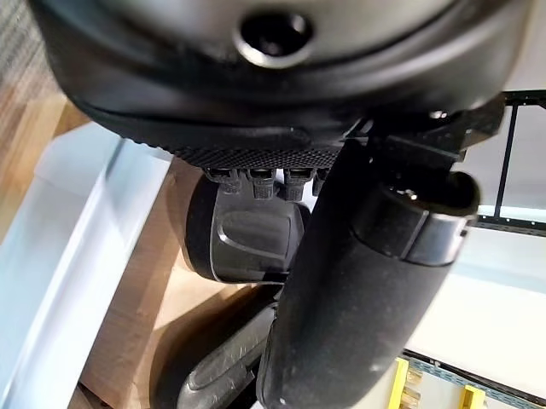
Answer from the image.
i need the depth for the surface at 309,284
Answer in a sentence.
=> The estimated depth of the surface at 309,284 from the camera is 2.9 inches.
please estimate depth for the surface at 267,308
Answer in a sentence.
=> Measured from the camera, the surface at 267,308 is 13.6 inches away.
Give me the depth of the surface at 264,14. Answer in a sentence.
=> Looking through the camera, the surface at 264,14 is about 1.6 inches away.
Depth check: which is nearer the camera, the surface at 190,357 or the surface at 276,94? Answer in a sentence.
=> Out of the surface at 190,357 and the surface at 276,94, closest to the camera is the surface at 276,94.
How far off is the surface at 229,356 from whoever took this picture? Answer in a sentence.
=> The picture puts the surface at 229,356 at a depth of 11.7 inches.
how far away is the surface at 188,366 from the camera in this shot
Answer in a sentence.
=> Relative to the camera, the surface at 188,366 sits at a depth of 10.4 inches.
